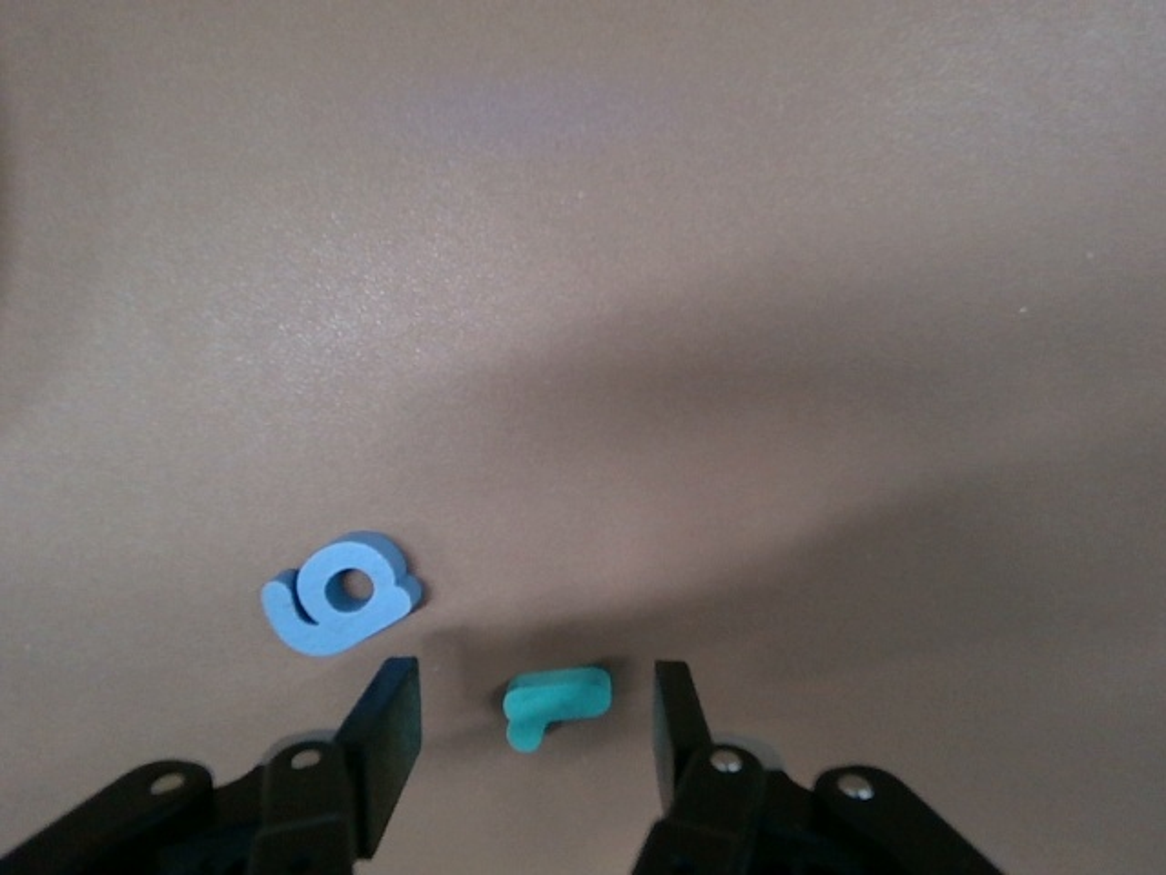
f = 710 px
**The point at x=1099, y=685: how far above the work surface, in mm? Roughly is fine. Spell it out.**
zero millimetres

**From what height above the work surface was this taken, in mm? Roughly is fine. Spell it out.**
one hundred sixty-four millimetres

